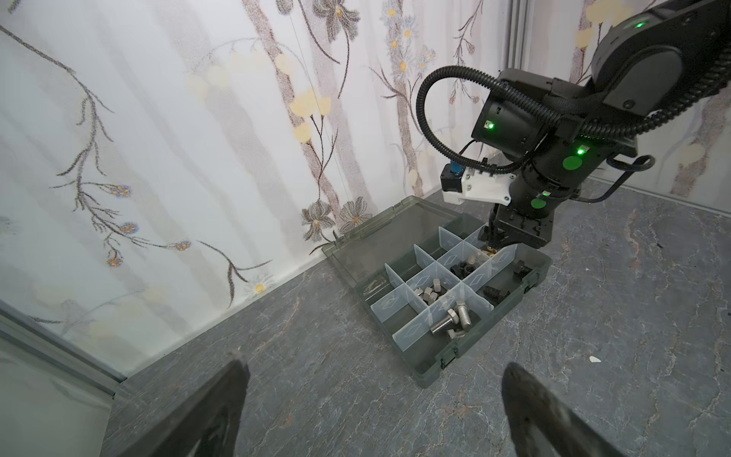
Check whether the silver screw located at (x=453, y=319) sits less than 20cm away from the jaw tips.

No

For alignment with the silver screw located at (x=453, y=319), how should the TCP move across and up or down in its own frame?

13.4cm right / 22.7cm down

